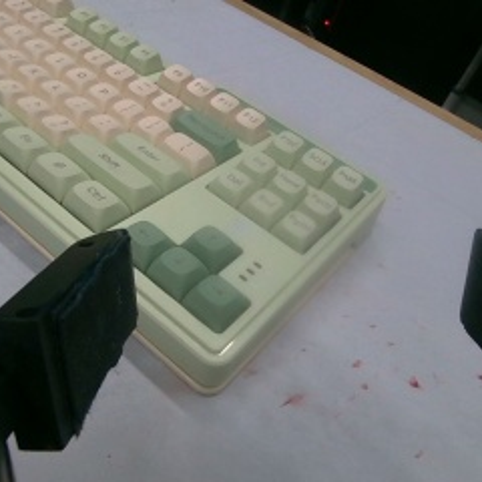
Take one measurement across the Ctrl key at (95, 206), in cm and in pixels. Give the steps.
Physical span ≈ 1.5 cm
Endpoints: (82, 219), (109, 193)
Span in pixels = √((109 - 82)² + (219 - 193)²) = 37 px
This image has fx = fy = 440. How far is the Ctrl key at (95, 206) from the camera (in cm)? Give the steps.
Depth = focal length · physical span / span in pixels = 440 · 1.5 / 37 = 17.8 cm
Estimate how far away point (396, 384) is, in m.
0.190
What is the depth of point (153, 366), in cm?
16.4
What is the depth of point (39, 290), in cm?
7.1
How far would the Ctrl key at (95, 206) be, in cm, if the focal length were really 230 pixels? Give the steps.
Depth = focal length · physical span / span in pixels = 230 · 1.5 / 37 = 9.3 cm
